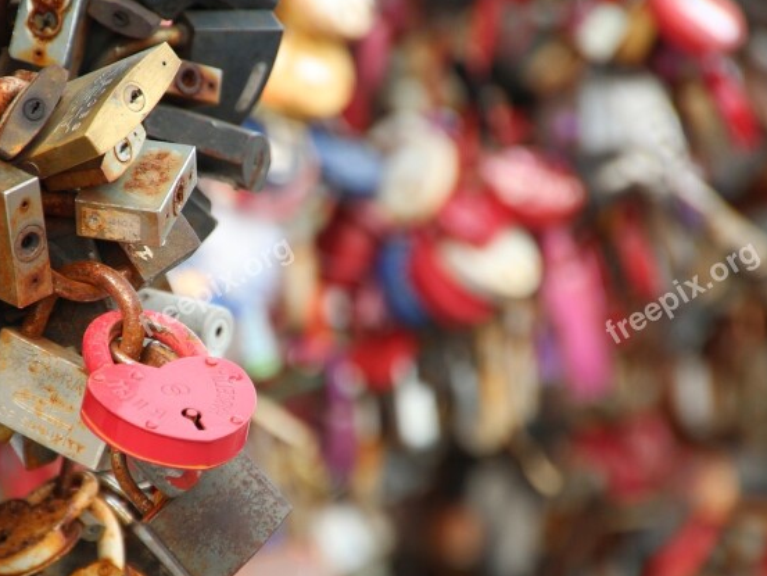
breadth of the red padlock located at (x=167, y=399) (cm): 4.7
